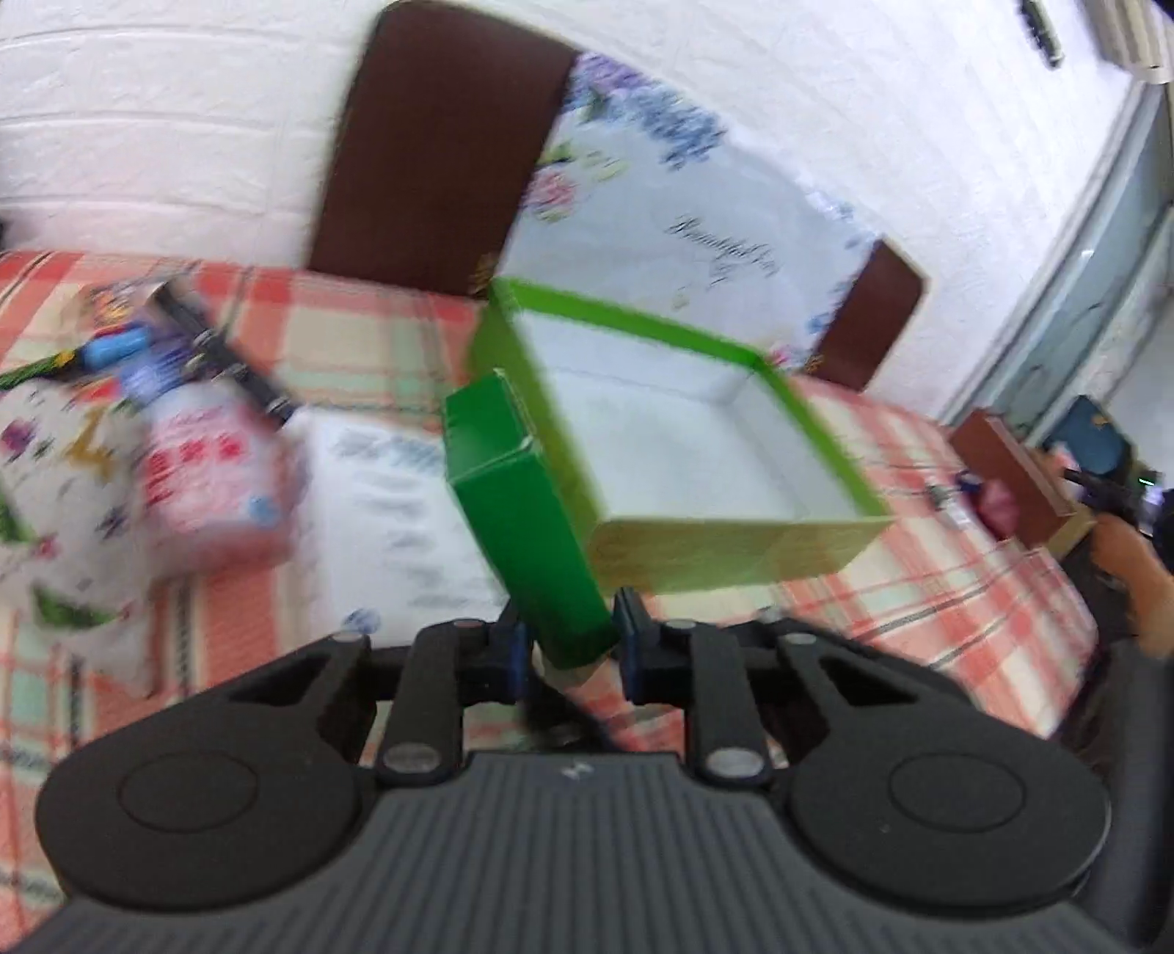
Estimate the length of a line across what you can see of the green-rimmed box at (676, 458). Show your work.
Real span ~ 25.2 cm
Edges: (549, 288), (768, 581)
Apparent span = sqrt((768 - 549)**2 + (581 - 288)**2) = 366 px
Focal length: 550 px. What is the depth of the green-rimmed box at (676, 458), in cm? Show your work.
Depth = focal length * real span / apparent span = 550 * 25.2 / 366 = 37.9 cm
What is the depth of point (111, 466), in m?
0.121
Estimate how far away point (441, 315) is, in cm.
43.0
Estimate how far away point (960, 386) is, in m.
1.061
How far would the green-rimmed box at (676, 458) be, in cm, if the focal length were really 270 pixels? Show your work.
Depth = focal length * real span / apparent span = 270 * 25.2 / 366 = 18.6 cm
